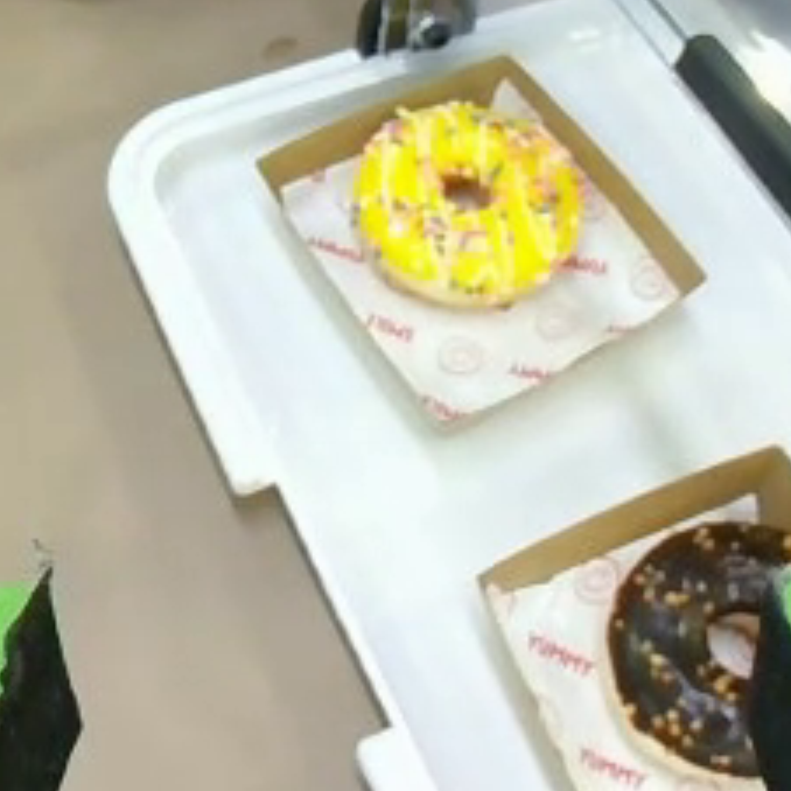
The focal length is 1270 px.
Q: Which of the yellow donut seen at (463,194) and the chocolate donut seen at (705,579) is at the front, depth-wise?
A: chocolate donut
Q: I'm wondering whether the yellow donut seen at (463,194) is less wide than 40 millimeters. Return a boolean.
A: False
